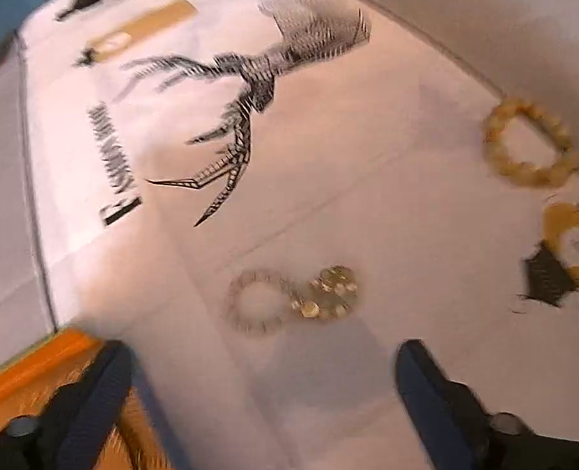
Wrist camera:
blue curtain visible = 0
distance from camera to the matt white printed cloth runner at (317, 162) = 8.8 inches
